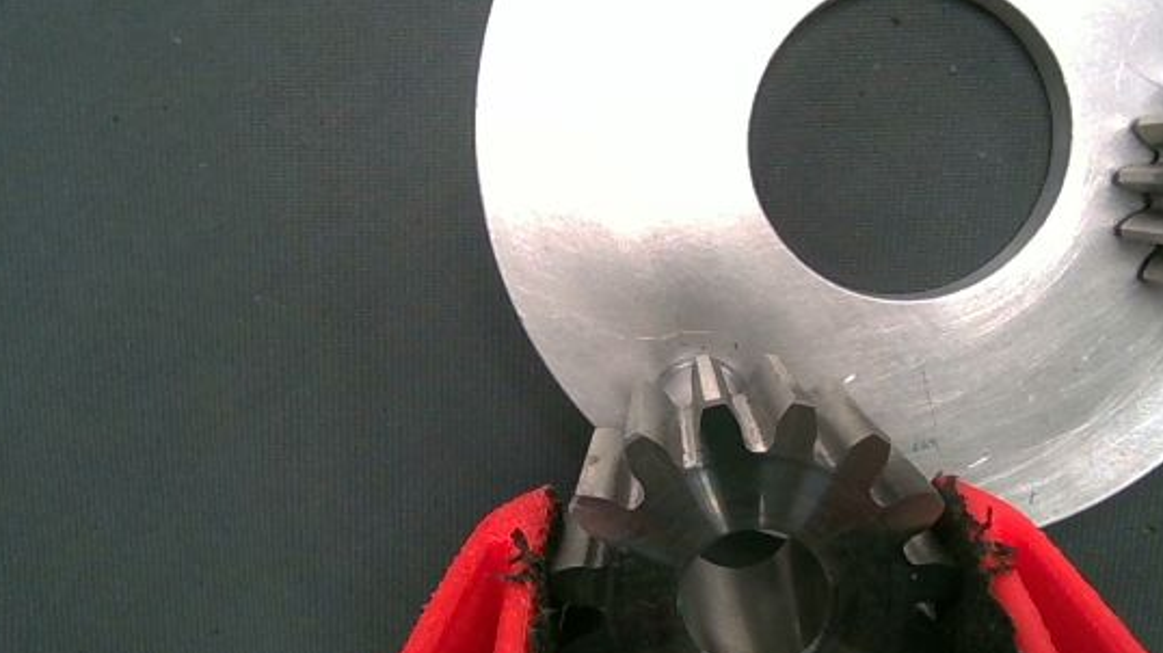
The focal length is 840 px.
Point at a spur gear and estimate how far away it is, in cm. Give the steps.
Position in the image: (749, 602)
Edge pixels: (565, 538), (936, 605)
Size in pixels = √((936 − 565)² + (605 − 538)²) = 377 px
True size ≈ 3.9 cm
Depth = focal length × true size / size in pixels = 840 × 3.9 / 377 = 8.7 cm
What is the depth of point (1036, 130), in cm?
13.7
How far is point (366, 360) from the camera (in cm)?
14.6
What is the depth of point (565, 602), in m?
0.085
